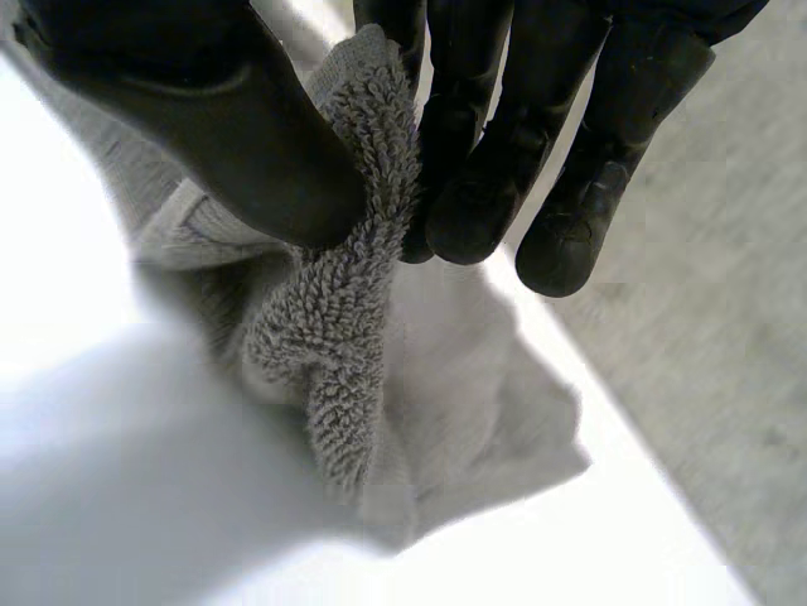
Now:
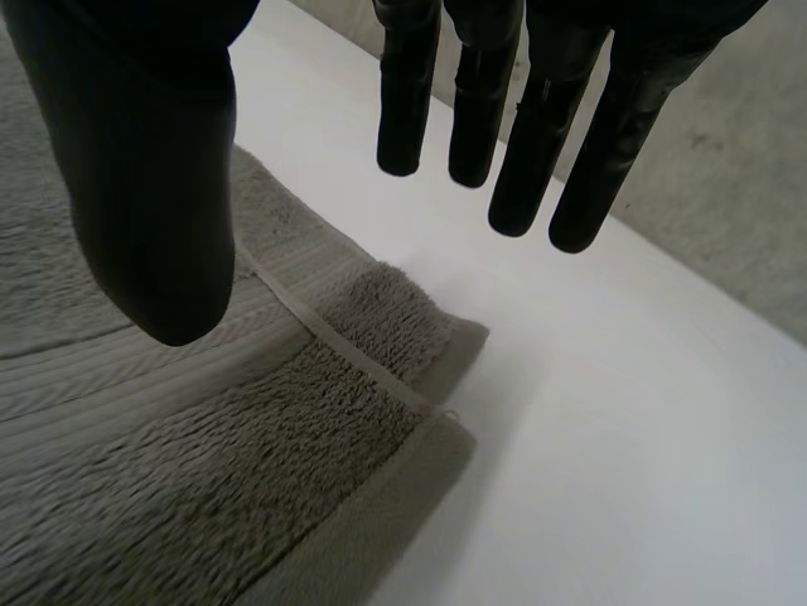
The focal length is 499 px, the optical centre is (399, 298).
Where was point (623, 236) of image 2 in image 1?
[669, 501]
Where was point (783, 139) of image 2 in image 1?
out of view
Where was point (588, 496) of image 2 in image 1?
out of view
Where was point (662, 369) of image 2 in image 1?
out of view
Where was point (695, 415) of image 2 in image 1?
out of view
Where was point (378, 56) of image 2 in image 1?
hidden
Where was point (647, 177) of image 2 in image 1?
[709, 450]
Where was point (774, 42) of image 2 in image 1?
out of view
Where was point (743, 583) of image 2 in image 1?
out of view
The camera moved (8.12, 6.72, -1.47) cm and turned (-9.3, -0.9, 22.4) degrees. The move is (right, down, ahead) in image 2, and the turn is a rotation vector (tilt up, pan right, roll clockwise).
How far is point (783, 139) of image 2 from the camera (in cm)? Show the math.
Match in image 1: out of view, so can't triangulate
Depth by eye ≈ 44.7 cm
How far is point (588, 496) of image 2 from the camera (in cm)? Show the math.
Match in image 1: out of view, so can't triangulate
Depth by eye ≈ 20.9 cm
